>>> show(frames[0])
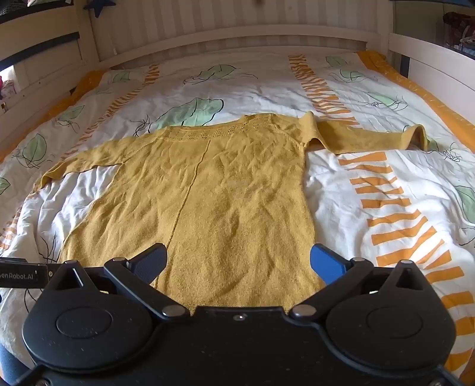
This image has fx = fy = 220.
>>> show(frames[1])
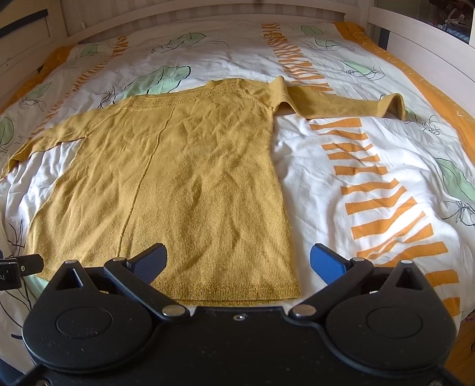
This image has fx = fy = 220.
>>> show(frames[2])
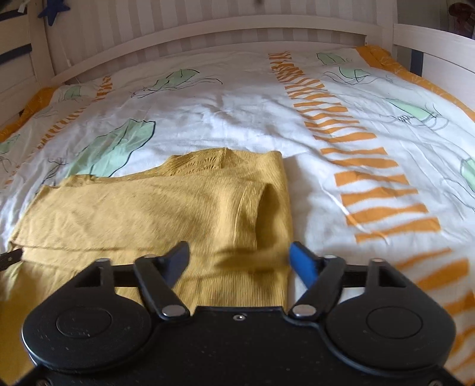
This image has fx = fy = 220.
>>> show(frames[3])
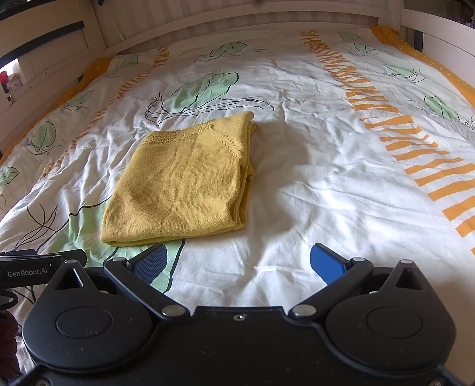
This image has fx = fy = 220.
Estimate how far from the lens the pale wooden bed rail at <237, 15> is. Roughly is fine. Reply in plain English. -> 94 cm, roughly.
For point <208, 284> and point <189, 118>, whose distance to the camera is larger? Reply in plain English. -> The farther one is point <189, 118>.
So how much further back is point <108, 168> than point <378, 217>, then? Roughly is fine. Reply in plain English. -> About 18 cm.
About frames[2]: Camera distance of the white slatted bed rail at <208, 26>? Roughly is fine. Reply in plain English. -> Depth: 79 cm.
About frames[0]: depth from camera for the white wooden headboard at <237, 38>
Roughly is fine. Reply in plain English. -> I'd estimate 107 cm.
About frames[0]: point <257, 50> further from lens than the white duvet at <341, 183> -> yes
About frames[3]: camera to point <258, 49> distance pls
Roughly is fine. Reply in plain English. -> Somewhere near 80 cm.
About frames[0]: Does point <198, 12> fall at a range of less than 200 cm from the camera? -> yes
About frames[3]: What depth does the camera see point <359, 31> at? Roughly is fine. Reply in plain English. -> 81 cm.
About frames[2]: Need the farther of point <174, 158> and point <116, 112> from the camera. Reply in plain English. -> Farther: point <116, 112>
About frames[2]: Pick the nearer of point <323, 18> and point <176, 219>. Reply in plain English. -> point <176, 219>
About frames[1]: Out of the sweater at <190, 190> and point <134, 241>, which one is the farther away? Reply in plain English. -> The sweater at <190, 190> is more distant.
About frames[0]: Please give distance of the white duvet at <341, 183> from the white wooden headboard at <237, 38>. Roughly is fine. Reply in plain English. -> 118 cm or so.
